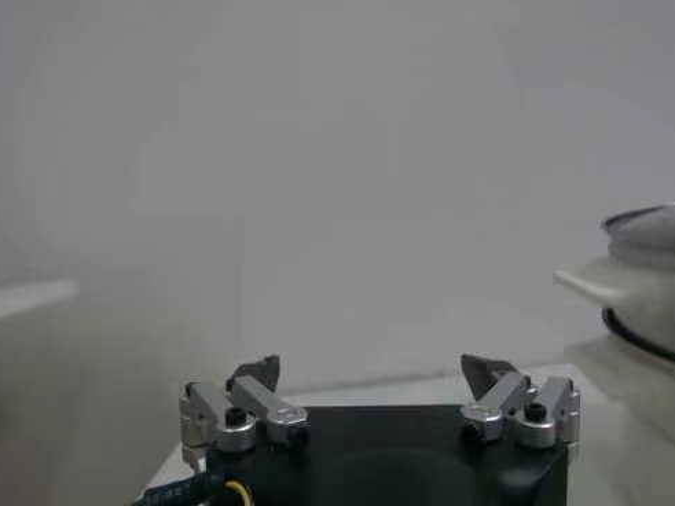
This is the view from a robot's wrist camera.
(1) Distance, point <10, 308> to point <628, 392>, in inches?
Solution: 20.5 in
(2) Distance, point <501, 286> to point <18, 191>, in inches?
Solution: 27.6 in
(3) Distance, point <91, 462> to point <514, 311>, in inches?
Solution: 26.4 in
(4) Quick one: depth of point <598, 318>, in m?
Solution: 0.608 m
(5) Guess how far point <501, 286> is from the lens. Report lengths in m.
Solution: 0.619 m
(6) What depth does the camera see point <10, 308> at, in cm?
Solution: 43.7 cm
